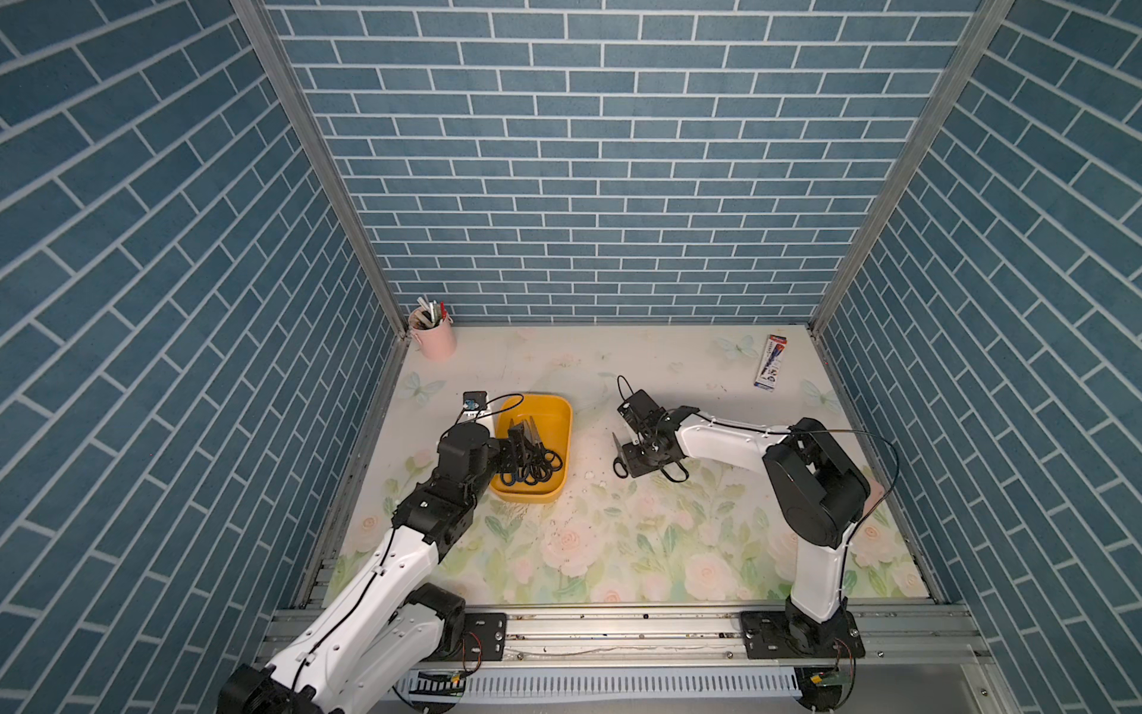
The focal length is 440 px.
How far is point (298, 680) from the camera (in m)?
0.403
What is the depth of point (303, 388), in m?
0.849
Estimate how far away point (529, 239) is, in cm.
105.8
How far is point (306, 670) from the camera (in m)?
0.410
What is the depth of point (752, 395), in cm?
109.5
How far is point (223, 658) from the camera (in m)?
0.664
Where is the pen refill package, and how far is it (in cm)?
(766, 377), 110.4 cm
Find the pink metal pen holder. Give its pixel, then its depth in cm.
(441, 343), 110.2 cm
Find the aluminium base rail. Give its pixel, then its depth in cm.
(615, 638), 76.6 cm
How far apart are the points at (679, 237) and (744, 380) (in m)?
0.395
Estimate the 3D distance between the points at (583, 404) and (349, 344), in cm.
56.6
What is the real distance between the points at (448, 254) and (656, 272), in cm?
52.6
